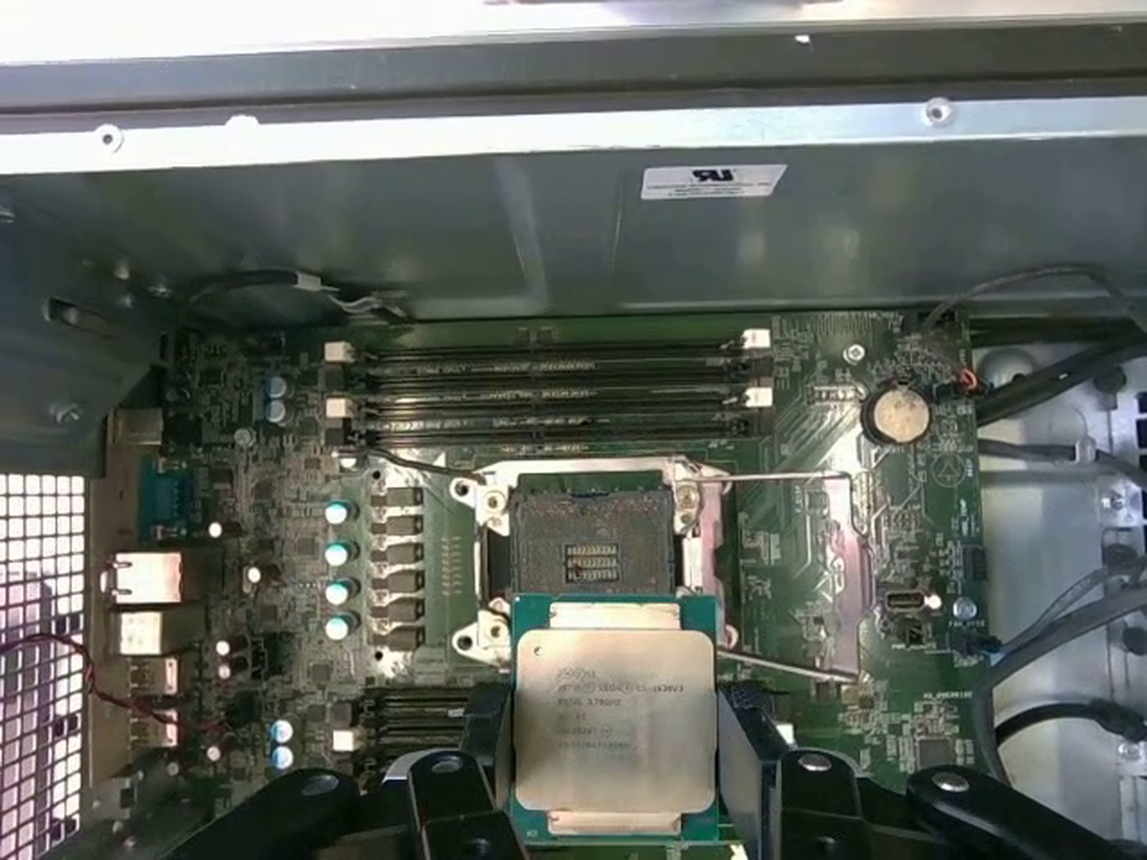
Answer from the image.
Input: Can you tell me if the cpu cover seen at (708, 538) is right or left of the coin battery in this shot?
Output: left
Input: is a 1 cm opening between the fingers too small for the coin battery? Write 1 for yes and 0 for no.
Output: 1
